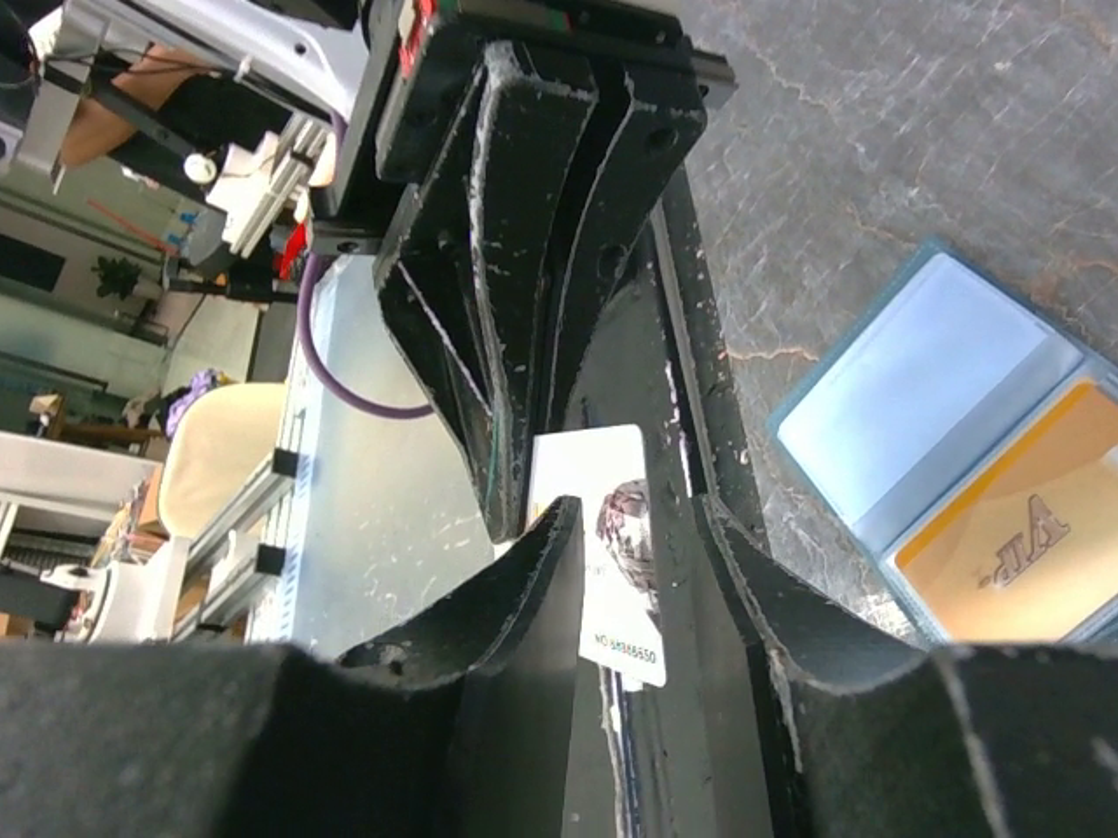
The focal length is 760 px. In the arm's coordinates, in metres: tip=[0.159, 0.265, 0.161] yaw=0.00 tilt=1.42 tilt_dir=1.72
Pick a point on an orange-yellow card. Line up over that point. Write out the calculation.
Orange-yellow card: at (1096, 496)
Going straight down, the gripper lands at: (954, 621)
Gap right in the picture ≈ 0.050 m
Gap up in the picture ≈ 0.029 m
Picture right, in the arm's axes = (cos(yaw), sin(yaw)) = (cos(0.00), sin(0.00)) = (1.000, 0.000)
Picture up, in the arm's axes = (-sin(yaw), cos(yaw)) = (0.000, 1.000)
Move = gap right · picture right + gap up · picture up = 0.050 · (1.000, 0.000) + 0.029 · (0.000, 1.000) = (0.050, 0.029) m
Target = tip + move = (0.159, 0.265) + (0.050, 0.029) = (0.209, 0.294) m
Distance to move = √(0.050² + 0.029²) = 0.058 m
Already lined up (within 0.02 m)? 0.058 ≥ 0.02, so no
